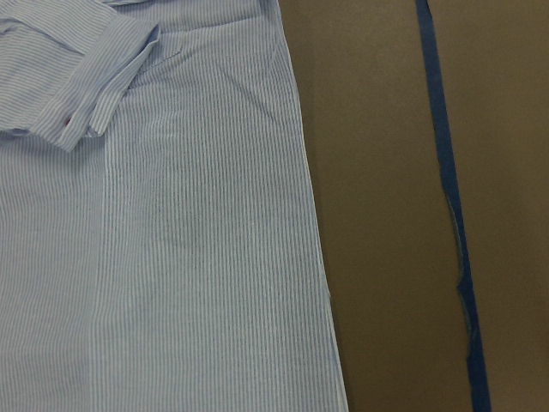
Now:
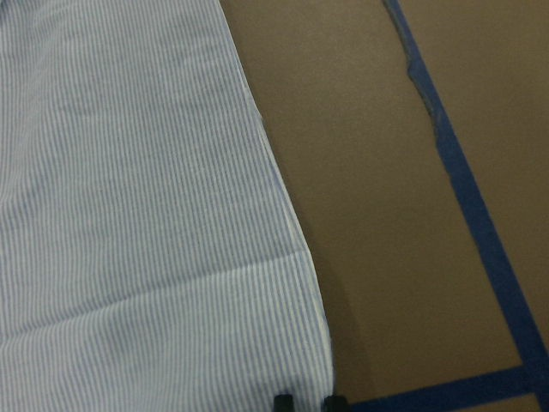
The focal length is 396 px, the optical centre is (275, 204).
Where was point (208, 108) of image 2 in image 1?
[287, 273]
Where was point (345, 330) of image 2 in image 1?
out of view
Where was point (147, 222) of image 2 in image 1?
[225, 362]
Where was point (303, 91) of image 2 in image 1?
[368, 278]
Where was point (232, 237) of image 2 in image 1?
[291, 395]
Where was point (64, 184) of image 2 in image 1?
[158, 307]
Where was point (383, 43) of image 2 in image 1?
[442, 253]
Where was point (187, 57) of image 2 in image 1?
[275, 217]
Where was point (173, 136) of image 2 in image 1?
[254, 291]
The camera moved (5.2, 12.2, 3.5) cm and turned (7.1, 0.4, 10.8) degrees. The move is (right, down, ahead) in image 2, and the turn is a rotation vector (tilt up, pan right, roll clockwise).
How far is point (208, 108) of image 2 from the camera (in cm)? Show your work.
Same point in image 1: (287, 273)
Lens distortion: small
With the camera's turn undone = (287, 273) rotated by (-7.1, -0.4, -10.8) degrees = (302, 321)
Shift in y = 321 - 108 = 213 px
Pixels from centre = 321 - 204 = 117 px
Depth = (focal length × move down - pixels from centre × move ahead) / shift = (396 × 12.2 - 117 × 3.5) / 213 = (4831.2 - 409.5) / 213 = 4421.7 / 213 = 20.8 cm
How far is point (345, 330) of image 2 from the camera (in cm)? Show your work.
Same point in image 1: out of view, so can't triangulate
Estimated depth ≈ 16.6 cm
